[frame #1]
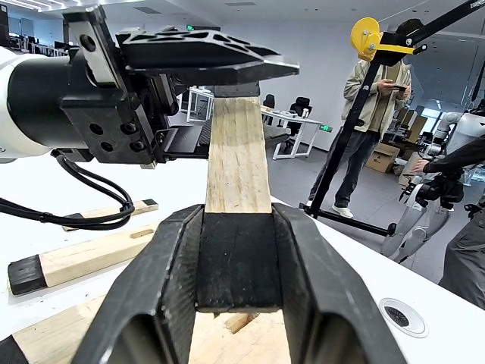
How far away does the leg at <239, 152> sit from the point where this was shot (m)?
0.113 meters
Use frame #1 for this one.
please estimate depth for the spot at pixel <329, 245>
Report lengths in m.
0.064 meters
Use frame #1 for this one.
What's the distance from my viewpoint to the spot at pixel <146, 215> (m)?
0.383 meters
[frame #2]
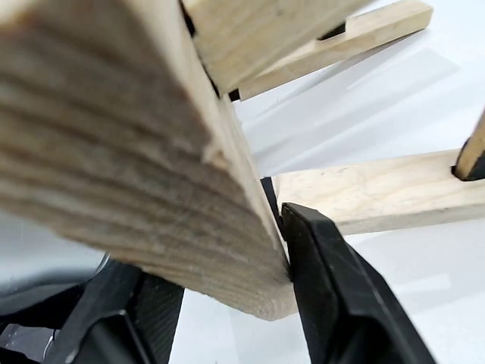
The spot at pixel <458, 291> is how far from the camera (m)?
0.123 meters
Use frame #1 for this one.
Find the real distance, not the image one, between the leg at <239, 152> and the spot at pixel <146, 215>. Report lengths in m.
0.316 meters
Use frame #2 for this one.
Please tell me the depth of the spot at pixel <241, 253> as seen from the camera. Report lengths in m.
0.061 meters
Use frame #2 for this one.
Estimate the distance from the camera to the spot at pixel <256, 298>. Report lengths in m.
0.083 meters
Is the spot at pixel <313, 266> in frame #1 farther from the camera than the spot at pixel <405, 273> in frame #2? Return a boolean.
False
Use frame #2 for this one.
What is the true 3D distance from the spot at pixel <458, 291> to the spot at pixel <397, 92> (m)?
0.165 meters
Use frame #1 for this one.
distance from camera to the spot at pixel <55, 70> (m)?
0.119 meters
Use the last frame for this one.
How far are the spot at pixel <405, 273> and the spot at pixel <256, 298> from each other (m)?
0.101 meters
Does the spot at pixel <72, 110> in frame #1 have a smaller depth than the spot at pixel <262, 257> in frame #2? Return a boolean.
False
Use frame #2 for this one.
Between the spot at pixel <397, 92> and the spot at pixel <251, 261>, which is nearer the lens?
The spot at pixel <251, 261>
